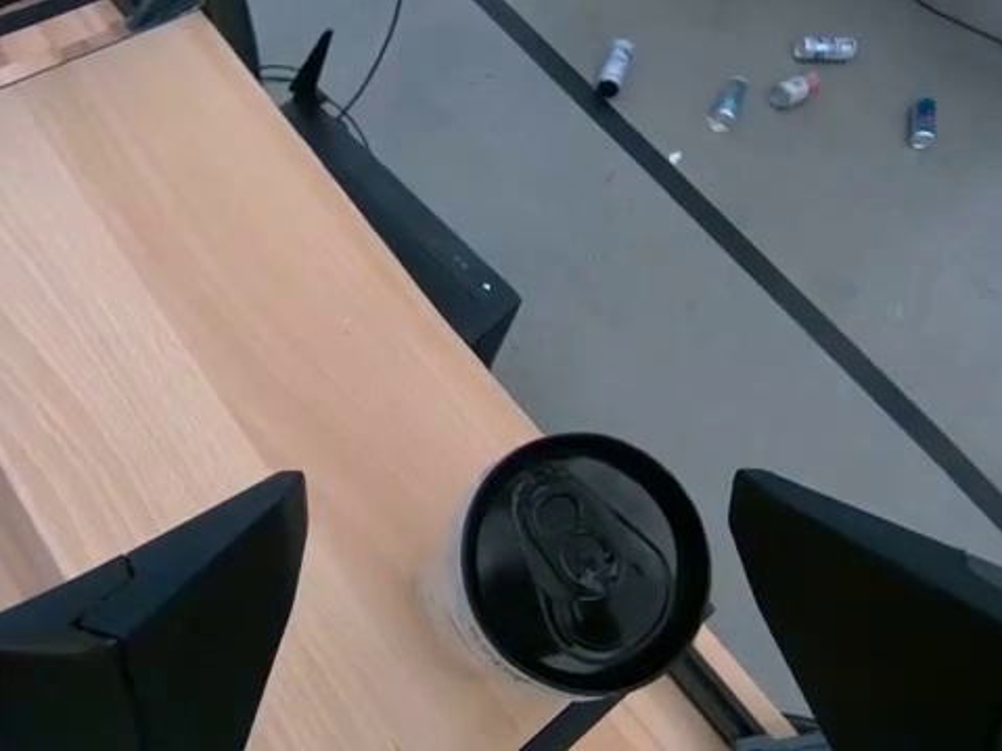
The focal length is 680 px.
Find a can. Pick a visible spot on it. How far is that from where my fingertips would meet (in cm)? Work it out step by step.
Where the fingertips would meet: pixel (527, 495), depth: about 10.9 cm
Can: pixel (588, 561), depth: about 14.5 cm
Ahead = object depth - fingertip depth = 14.5 - 10.9 = 3.6 cm
Right of the fingertips: about 1.7 cm
Down from the fingertips: about 2.0 cm
Total distance = sqrt(ahead^2 + right^2 + down^2) = sqrt(3.6^2 + 1.7^2 + 2.0^2) = 4.5 cm
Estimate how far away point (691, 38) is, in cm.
182.2
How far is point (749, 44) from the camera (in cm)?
184.2
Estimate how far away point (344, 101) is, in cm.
158.0
